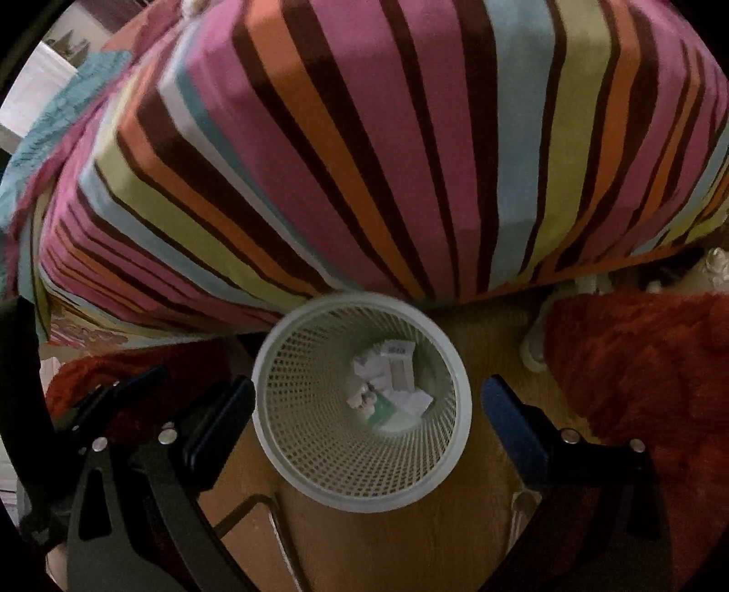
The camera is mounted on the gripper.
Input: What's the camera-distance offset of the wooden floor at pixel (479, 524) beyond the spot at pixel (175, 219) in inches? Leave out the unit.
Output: 8.8
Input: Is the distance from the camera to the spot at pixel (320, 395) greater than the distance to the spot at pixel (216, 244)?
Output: Yes.
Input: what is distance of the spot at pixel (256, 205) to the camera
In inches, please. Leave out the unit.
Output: 6.3
